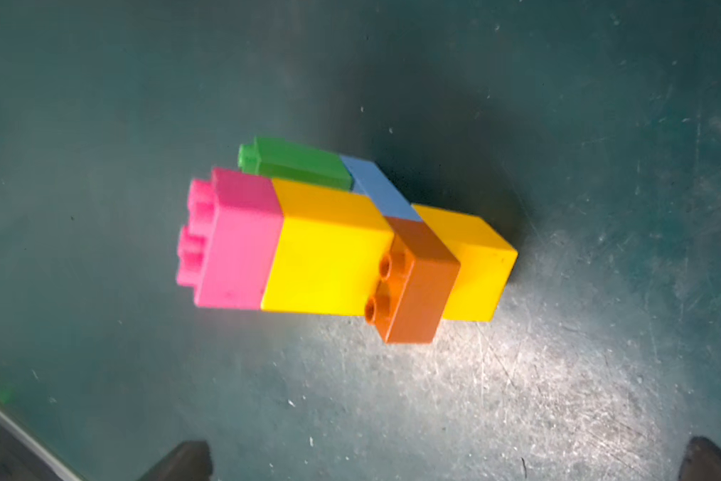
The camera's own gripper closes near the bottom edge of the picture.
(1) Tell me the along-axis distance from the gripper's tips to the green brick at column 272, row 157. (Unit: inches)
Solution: Around 4.3 inches.
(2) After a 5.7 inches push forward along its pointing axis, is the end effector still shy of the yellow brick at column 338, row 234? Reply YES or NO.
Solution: NO.
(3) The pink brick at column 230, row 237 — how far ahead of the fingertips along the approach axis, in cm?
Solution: Around 6.1 centimetres.
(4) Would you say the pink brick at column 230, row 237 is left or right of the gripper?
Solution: Left.
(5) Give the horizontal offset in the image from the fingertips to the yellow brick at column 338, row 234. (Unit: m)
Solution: 0.031 metres to the left.
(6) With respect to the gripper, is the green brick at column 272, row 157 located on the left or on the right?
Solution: Left.
